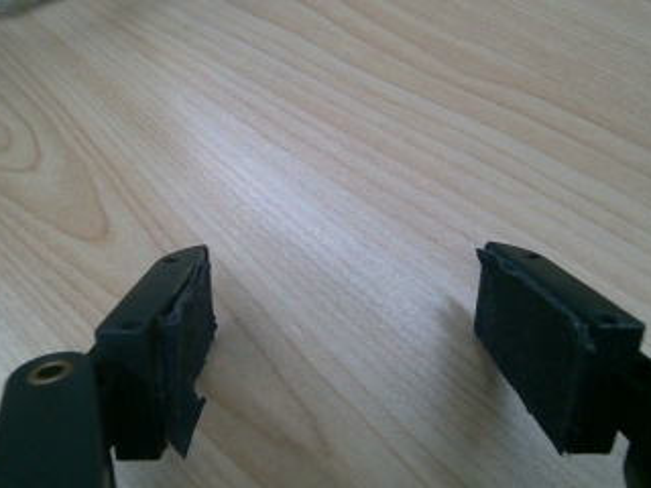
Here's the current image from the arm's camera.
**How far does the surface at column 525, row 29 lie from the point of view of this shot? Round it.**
around 17 centimeters

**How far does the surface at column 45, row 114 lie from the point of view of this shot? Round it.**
around 14 centimeters

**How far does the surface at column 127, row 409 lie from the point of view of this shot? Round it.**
around 6 centimeters

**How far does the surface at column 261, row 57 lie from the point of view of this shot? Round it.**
around 16 centimeters

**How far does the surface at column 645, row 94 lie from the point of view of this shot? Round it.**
around 15 centimeters

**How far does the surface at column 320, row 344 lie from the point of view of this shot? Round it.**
around 11 centimeters

